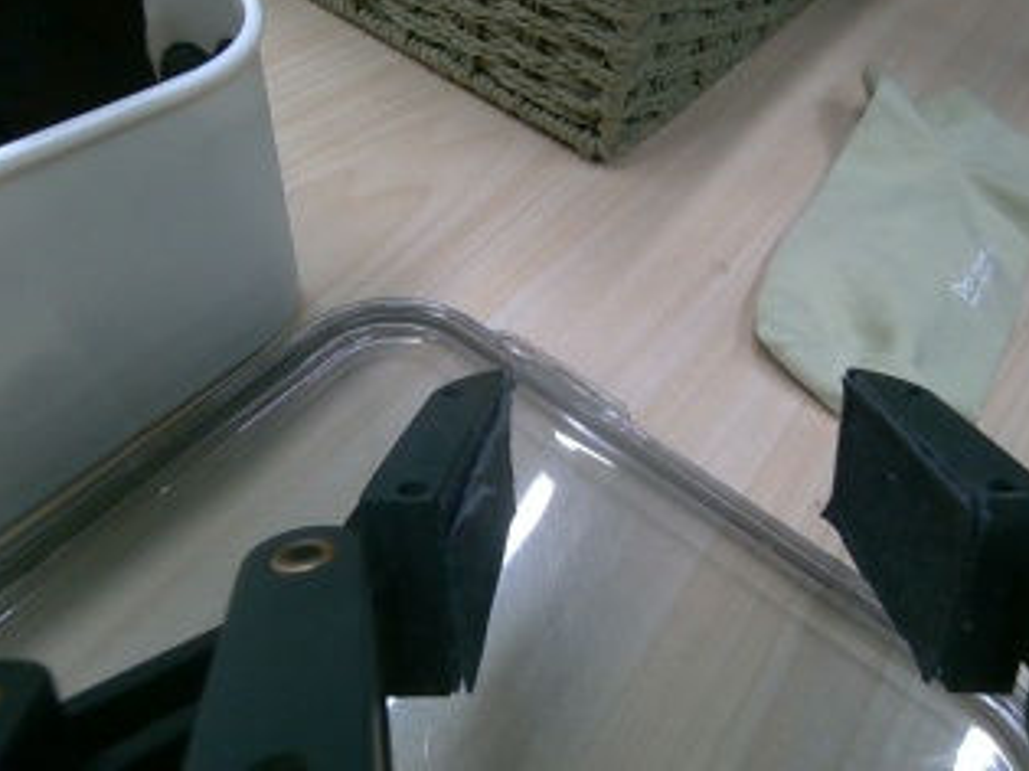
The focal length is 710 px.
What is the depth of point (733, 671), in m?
0.15
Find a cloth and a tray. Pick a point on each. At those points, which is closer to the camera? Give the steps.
Cloth: pixel (890, 298), depth ~ 22.0 cm
Tray: pixel (697, 651), depth ~ 14.9 cm
Comparison: 14.9 < 22.0
Closer to the camera: tray
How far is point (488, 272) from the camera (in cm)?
20.2
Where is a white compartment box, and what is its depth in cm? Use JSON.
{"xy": [106, 253], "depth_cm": 11.8}
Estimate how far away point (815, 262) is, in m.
0.22
